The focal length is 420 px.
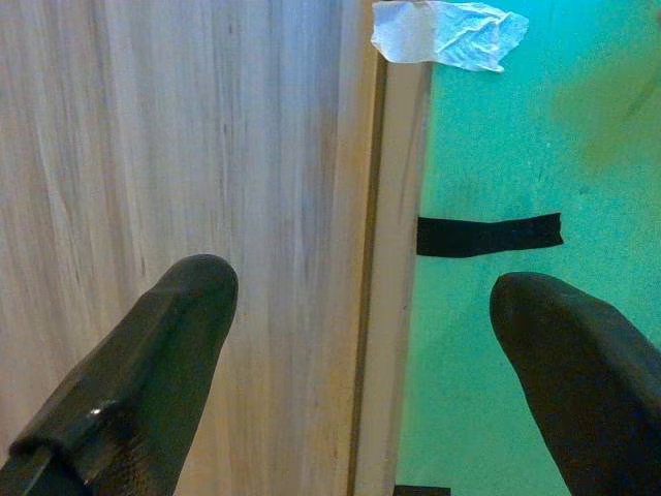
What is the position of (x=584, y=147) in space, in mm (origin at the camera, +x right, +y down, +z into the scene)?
(111, -45, 185)

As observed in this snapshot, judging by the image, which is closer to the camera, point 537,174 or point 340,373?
point 537,174

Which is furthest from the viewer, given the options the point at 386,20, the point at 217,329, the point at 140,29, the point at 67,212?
the point at 67,212

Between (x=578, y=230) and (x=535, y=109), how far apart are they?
0.201 feet

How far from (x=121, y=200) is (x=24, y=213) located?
9.7 centimetres

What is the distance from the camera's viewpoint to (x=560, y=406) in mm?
75

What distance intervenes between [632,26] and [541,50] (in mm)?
36

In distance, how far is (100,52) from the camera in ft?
1.150

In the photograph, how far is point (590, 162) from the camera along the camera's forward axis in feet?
0.614

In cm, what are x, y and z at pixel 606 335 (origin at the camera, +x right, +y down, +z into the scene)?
(4.4, 1.4, 6.7)

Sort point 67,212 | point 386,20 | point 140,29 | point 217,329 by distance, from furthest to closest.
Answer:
point 67,212, point 140,29, point 386,20, point 217,329

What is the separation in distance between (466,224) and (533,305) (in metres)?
0.117

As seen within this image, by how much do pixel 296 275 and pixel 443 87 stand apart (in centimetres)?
27.8

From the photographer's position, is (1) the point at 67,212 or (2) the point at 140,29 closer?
(2) the point at 140,29

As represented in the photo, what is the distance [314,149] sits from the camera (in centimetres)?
38.1

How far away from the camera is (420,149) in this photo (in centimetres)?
19.1

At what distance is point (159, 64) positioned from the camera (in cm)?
35.5

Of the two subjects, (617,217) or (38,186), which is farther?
(38,186)

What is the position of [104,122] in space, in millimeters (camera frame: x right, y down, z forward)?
(-204, -112, 371)

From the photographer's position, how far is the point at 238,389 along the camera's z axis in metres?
0.474

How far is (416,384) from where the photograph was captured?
225 millimetres

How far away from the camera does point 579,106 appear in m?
0.180

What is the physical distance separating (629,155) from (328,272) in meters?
0.282
